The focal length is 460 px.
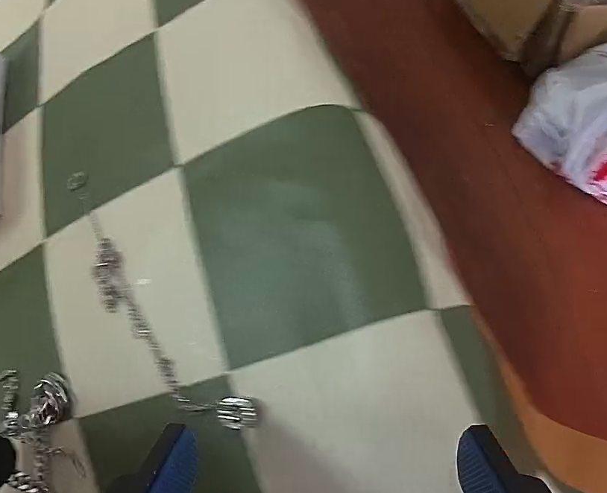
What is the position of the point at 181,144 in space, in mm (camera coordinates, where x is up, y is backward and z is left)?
(39, -167, 46)

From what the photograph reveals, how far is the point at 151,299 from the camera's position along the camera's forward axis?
0.156 metres

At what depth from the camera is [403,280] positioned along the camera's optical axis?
5.32 inches

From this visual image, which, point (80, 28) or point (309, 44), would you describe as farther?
point (80, 28)

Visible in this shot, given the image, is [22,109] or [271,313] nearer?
[271,313]

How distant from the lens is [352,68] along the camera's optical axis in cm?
63.6

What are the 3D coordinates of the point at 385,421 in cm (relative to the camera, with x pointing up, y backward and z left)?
(-5.1, -12.6, -2.4)

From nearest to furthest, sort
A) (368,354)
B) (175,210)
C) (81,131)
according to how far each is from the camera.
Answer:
(368,354), (175,210), (81,131)

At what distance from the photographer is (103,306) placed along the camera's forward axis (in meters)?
0.162

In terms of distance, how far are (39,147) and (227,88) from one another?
101mm

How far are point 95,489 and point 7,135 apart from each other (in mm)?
183

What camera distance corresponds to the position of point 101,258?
6.55 inches

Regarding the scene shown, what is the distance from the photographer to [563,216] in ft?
1.670

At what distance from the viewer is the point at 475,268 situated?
1.729ft

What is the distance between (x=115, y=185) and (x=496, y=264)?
466 mm

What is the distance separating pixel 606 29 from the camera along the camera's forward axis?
0.391 m

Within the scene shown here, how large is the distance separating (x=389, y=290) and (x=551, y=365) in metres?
0.452

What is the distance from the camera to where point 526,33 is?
0.449m

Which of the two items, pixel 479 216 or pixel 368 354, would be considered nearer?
pixel 368 354

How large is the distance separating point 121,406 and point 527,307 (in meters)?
0.483

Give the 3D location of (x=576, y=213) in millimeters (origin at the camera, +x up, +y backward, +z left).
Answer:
(52, -505, -339)

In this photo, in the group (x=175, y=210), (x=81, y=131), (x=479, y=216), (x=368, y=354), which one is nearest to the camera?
(x=368, y=354)

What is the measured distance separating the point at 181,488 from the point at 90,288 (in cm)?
10.0
